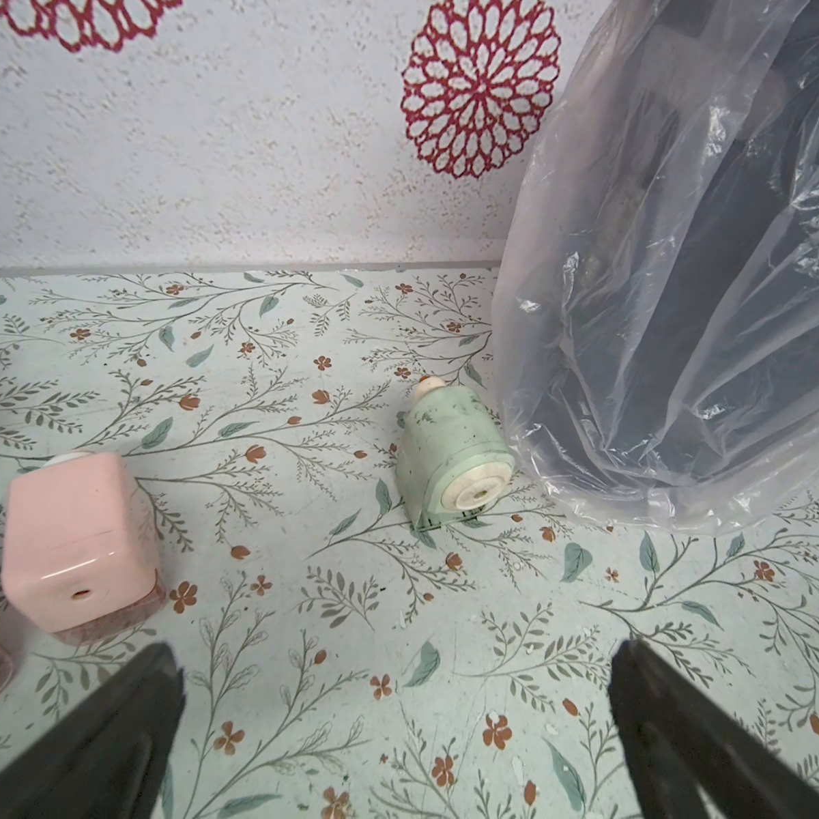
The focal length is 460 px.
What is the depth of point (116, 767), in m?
0.07
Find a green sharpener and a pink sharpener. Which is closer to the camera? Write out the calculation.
Green sharpener: pixel (454, 456), depth ~ 26.7 cm
Pink sharpener: pixel (80, 555), depth ~ 21.1 cm
Compare the depths: 21.1 < 26.7
Closer to the camera: pink sharpener
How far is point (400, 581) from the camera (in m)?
0.30
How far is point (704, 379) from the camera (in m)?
0.25
